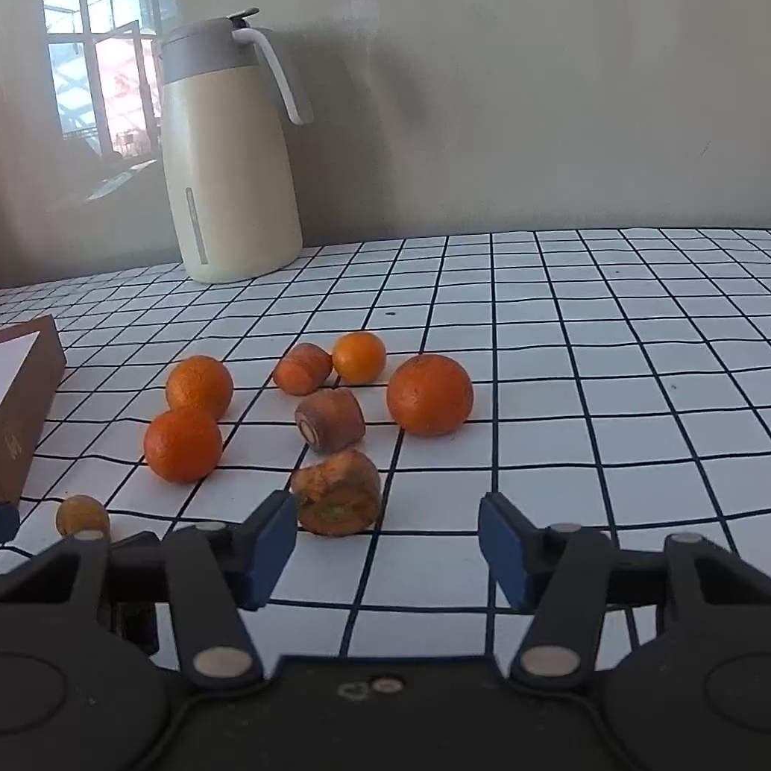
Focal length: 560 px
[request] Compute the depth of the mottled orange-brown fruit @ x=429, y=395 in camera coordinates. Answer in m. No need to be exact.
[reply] 0.26
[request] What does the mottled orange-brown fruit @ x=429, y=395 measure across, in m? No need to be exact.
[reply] 0.04
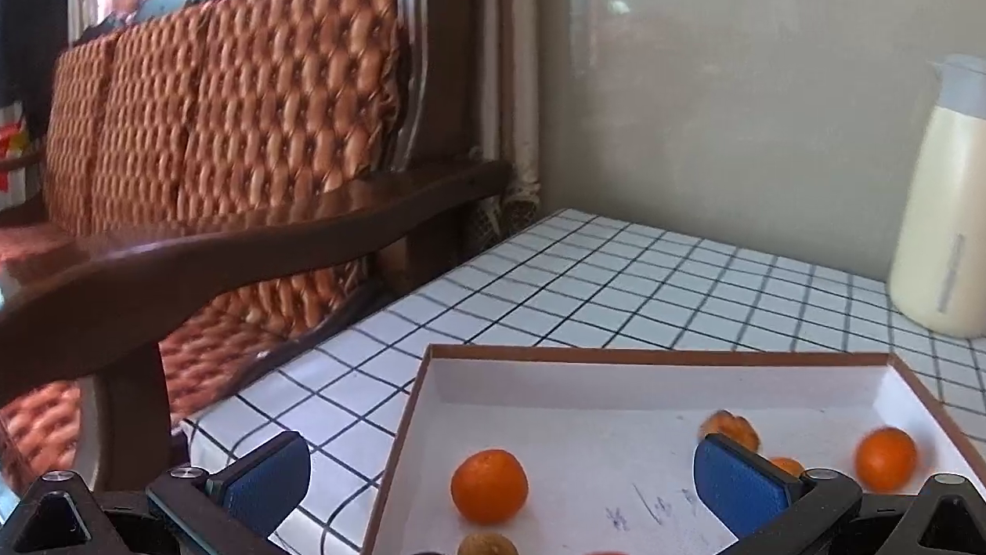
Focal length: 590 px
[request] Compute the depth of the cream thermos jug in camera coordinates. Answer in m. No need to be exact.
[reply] 0.42
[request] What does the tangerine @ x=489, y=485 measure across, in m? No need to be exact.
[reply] 0.04
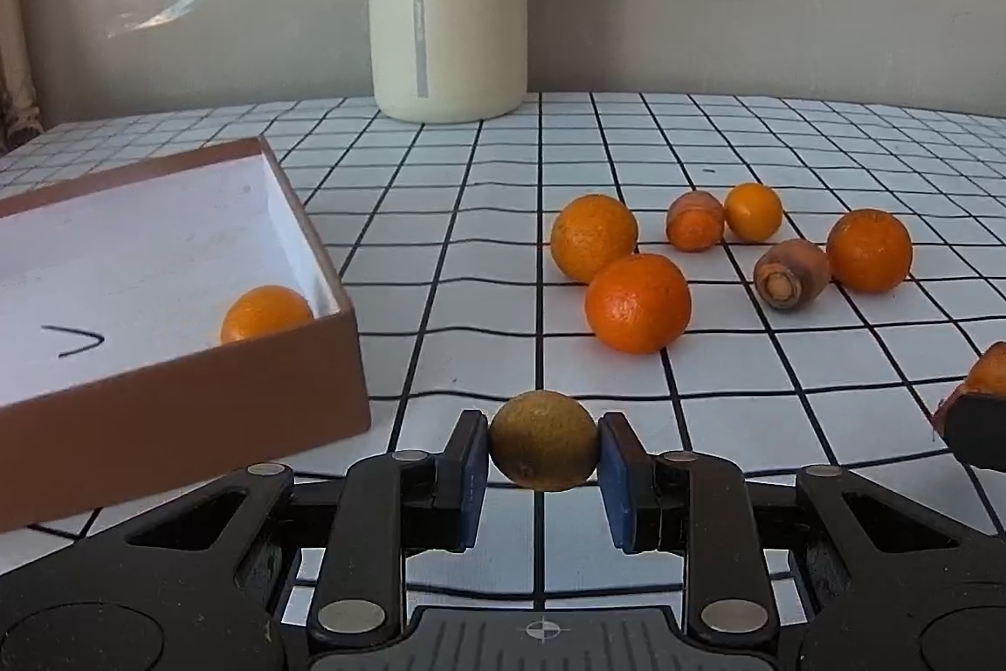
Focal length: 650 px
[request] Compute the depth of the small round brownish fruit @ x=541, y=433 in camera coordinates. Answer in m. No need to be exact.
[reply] 0.14
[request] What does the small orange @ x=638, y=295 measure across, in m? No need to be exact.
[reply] 0.04
